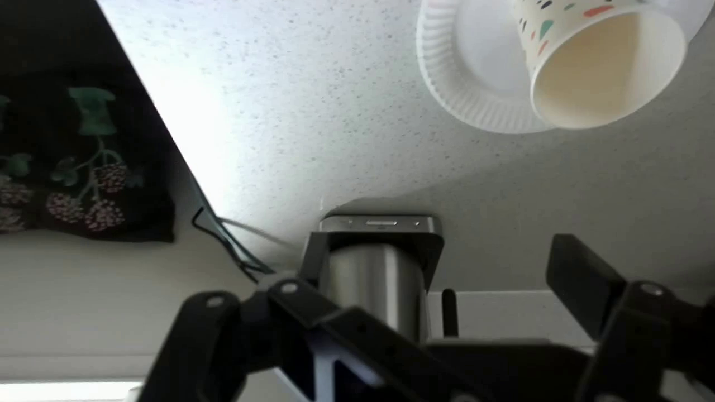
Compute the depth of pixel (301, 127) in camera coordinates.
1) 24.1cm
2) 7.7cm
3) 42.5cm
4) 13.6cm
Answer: 3
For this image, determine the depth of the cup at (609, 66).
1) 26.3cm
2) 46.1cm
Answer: 1
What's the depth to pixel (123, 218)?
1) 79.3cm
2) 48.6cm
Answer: 1
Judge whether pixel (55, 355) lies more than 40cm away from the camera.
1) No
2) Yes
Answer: 2
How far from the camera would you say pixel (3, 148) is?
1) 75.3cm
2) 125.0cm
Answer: 1
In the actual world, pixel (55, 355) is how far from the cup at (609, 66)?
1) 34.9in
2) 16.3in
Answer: 1
